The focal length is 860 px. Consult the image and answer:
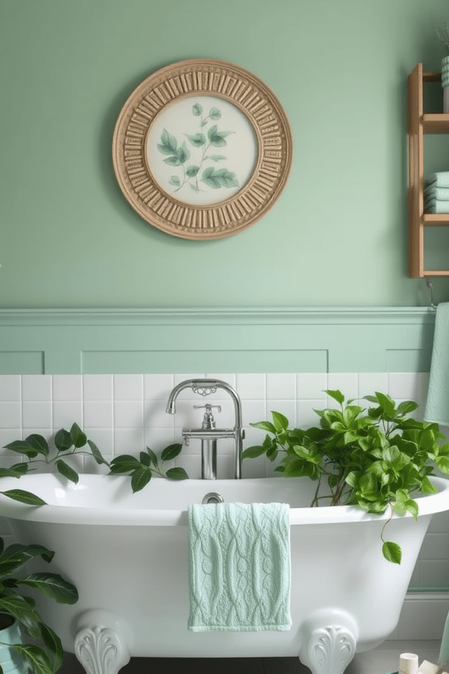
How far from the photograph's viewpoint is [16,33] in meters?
3.17

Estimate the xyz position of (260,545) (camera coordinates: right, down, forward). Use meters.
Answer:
(0.10, 0.59, 2.43)

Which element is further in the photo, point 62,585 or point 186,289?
point 186,289

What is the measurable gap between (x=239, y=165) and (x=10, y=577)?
1.64 meters

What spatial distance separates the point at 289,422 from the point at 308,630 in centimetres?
86

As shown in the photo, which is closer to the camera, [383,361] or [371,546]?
[371,546]

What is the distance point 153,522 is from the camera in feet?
7.85

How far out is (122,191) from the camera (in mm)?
3148

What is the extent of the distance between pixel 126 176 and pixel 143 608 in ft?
5.00

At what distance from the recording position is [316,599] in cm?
255

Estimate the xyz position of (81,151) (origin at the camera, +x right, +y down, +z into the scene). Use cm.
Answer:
(-53, -68, 318)

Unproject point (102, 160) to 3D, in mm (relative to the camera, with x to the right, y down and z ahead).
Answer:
(-450, -654, 3181)

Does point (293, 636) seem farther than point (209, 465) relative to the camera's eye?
No

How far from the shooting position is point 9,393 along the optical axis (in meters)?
3.15

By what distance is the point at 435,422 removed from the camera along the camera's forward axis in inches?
120

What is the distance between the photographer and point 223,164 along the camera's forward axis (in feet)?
10.4

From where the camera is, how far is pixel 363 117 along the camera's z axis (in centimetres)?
321

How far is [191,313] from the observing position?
3139mm

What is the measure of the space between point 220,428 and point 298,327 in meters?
0.47

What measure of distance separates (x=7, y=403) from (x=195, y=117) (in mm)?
1256

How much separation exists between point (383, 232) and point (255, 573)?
1.41 metres
